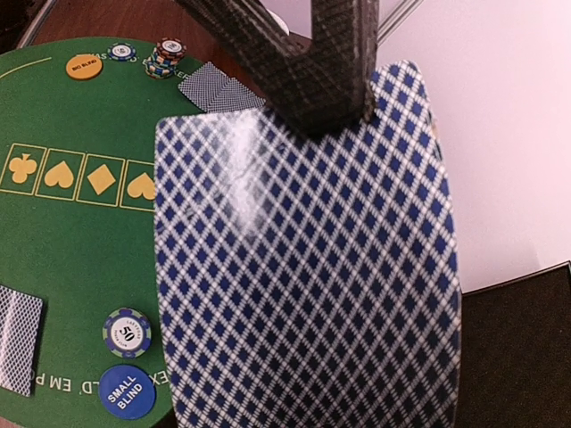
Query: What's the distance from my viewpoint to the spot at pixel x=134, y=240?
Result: 257 mm
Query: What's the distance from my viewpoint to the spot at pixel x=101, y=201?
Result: 254 mm
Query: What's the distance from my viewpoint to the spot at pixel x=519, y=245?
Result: 422 mm
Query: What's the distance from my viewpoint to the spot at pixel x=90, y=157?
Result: 263 mm
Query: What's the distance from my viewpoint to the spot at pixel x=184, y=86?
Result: 356 mm
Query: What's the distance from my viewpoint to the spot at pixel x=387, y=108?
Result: 56 mm
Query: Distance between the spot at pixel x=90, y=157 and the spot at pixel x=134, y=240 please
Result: 102 mm
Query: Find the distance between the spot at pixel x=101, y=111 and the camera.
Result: 287 mm
